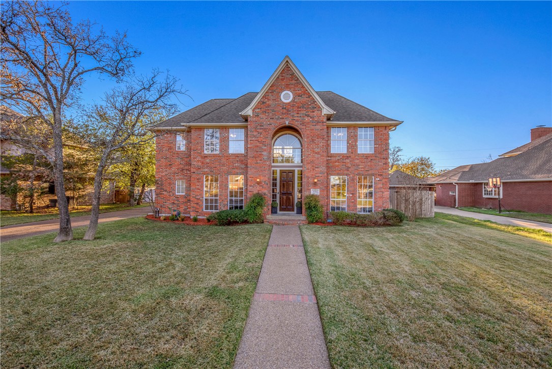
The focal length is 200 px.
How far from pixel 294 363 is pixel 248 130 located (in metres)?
10.3

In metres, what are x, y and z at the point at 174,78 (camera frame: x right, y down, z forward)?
(-3.77, -3.93, 7.43)

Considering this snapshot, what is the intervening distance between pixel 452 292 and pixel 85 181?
2411 centimetres

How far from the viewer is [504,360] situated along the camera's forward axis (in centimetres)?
232

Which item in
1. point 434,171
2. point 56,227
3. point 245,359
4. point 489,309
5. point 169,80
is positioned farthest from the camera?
point 434,171

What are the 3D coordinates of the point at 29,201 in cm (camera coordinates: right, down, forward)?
(-1773, 123, 1437)

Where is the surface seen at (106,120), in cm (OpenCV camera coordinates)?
(-701, -266, 825)

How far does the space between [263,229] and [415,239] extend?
600 centimetres

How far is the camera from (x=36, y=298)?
11.4ft

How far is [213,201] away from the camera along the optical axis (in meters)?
11.8

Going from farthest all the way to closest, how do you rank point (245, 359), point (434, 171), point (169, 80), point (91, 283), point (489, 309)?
point (434, 171) → point (169, 80) → point (91, 283) → point (489, 309) → point (245, 359)

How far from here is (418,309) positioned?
10.8 ft

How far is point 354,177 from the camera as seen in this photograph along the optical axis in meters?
11.3

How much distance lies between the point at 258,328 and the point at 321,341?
865mm

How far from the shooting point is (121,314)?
3.07 m

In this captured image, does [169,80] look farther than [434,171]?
No

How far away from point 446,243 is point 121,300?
9.52m

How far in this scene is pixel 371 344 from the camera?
2506 mm

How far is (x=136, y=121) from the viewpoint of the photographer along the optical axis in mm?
7074

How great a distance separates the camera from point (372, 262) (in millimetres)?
5230

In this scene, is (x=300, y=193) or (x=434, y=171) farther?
(x=434, y=171)

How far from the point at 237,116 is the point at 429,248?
10.9 metres

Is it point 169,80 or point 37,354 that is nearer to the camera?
point 37,354
